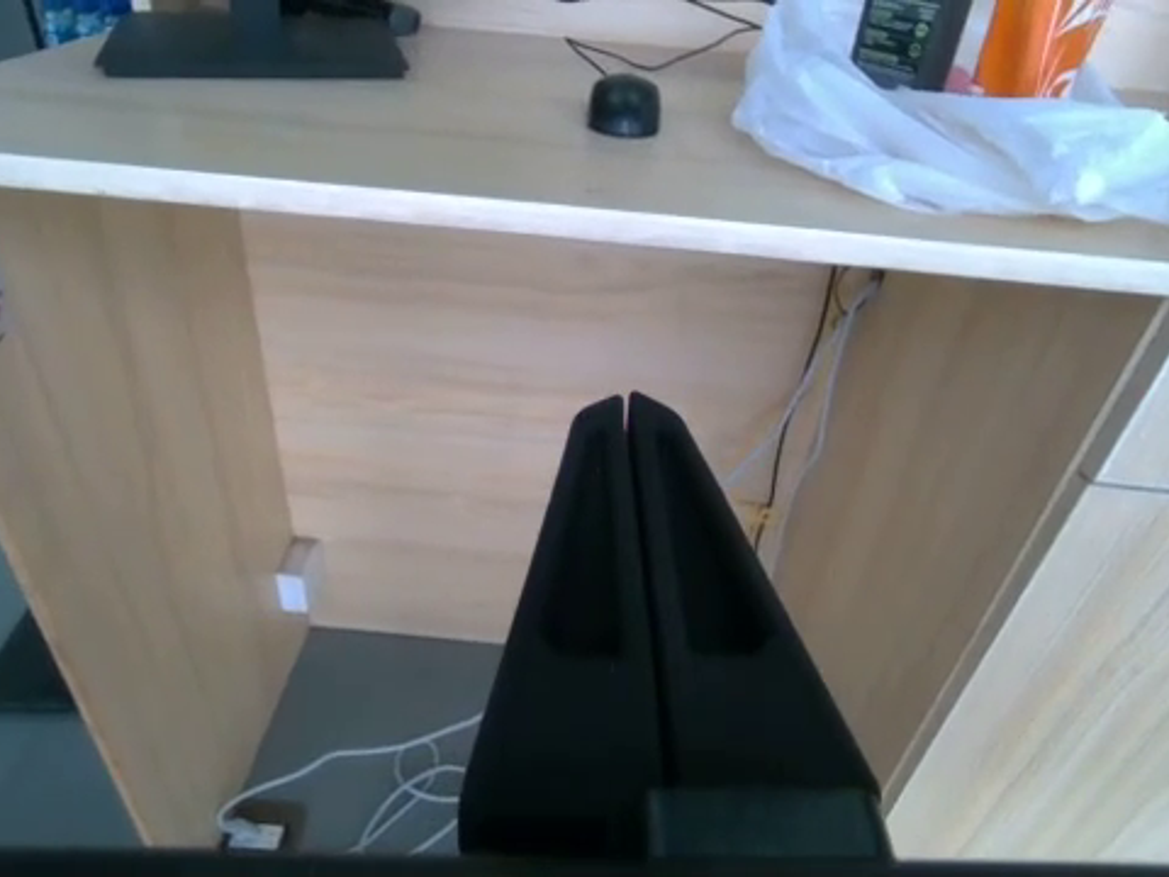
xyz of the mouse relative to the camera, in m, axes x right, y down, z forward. (0.052, -0.251, 0.565)
